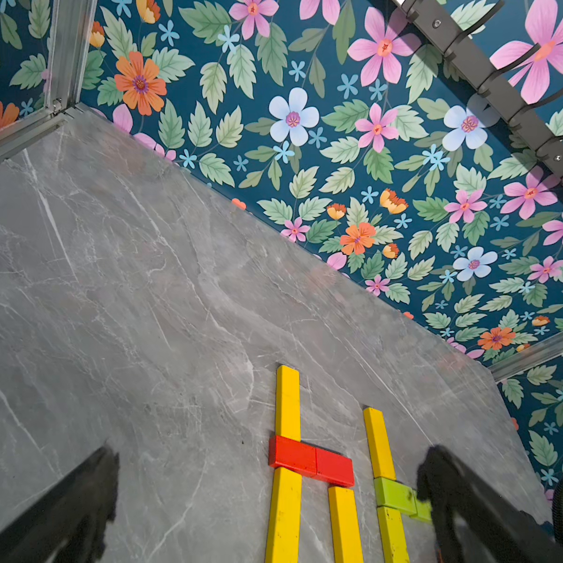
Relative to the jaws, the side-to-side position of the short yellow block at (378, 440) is 14.5 cm right.
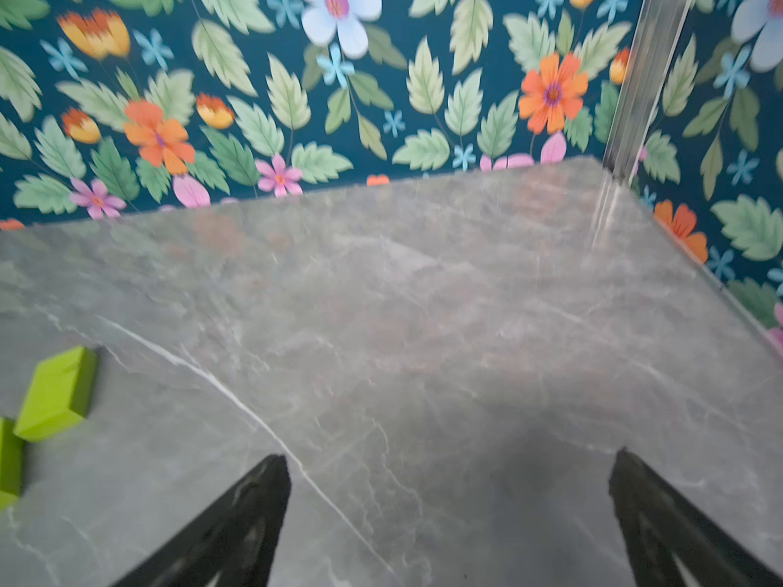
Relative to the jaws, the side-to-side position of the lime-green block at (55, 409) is 26.5 cm left.
